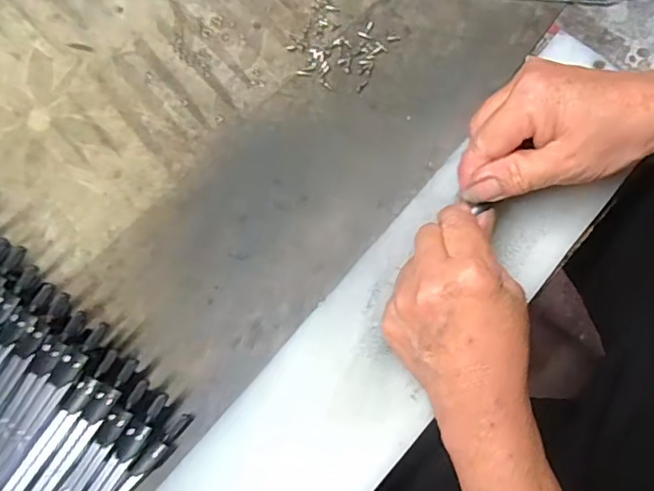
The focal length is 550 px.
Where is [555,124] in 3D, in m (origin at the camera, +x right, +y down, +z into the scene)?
(0.111, -0.059, 0.255)

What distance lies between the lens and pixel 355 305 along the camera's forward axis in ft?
1.066

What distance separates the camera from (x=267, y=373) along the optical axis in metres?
0.330

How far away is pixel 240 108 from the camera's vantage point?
0.387 metres

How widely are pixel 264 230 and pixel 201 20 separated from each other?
0.512ft

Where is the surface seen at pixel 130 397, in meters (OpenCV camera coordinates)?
(-0.105, 0.086, 0.325)

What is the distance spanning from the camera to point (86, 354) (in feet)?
1.063

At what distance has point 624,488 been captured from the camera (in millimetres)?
240

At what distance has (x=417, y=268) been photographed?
27.0 centimetres

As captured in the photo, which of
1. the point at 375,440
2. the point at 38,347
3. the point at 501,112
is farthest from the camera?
the point at 38,347

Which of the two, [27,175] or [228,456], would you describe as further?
[27,175]

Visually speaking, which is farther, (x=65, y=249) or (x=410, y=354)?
(x=65, y=249)

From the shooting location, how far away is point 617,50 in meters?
0.342

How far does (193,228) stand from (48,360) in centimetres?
10.7

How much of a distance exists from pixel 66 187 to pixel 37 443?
157mm

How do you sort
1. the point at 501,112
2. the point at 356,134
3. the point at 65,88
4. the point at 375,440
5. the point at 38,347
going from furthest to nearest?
the point at 65,88 > the point at 356,134 > the point at 38,347 > the point at 375,440 > the point at 501,112

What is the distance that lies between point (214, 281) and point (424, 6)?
0.747ft

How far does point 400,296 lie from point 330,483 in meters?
0.115

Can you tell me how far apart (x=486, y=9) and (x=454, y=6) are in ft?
0.071

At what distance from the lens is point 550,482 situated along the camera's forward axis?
0.240m

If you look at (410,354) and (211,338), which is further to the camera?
(211,338)

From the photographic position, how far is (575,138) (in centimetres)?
25.1

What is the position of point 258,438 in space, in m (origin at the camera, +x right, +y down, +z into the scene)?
(-0.037, 0.112, 0.319)
